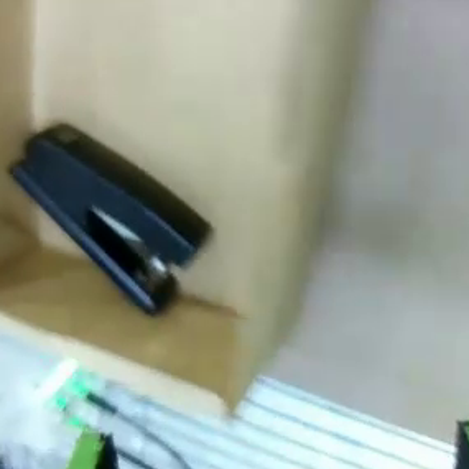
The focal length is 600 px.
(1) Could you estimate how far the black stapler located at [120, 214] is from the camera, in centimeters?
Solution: 31.2 cm
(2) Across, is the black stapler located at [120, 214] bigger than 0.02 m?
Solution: yes
